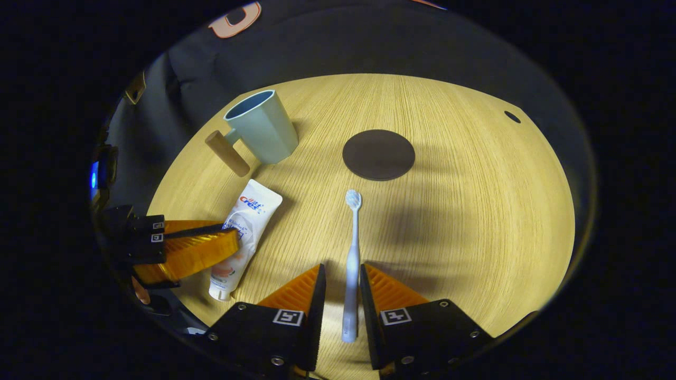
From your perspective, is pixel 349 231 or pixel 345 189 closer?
pixel 349 231

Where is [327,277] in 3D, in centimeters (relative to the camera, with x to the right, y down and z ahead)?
(-1.1, 8.0, 12.9)

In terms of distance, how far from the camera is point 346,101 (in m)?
0.258

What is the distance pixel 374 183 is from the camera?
167 mm

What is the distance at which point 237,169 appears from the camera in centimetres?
16.5

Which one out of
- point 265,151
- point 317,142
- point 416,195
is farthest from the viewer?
point 317,142

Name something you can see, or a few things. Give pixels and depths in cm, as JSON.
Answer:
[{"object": "white toothbrush", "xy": [353, 237], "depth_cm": 14.2}, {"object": "pale blue cup", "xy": [266, 137], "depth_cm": 16.8}, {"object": "dark round coaster", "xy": [378, 154], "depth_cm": 18.0}, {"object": "white toothpaste tube", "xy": [249, 214], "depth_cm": 14.5}, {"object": "desktop", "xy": [475, 211], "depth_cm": 12.9}]

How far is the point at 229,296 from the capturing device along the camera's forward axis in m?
0.125

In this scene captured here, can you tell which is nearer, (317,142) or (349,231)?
(349,231)

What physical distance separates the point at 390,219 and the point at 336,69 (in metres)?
0.493

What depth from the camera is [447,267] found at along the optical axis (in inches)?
4.42

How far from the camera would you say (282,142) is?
0.187 metres

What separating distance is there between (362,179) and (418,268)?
0.367 ft

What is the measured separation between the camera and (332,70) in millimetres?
364

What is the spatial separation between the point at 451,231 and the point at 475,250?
0.119ft

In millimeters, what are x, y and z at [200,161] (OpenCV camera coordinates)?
(-308, -86, 266)

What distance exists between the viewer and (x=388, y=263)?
12.7 cm

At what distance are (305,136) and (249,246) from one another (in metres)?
0.175
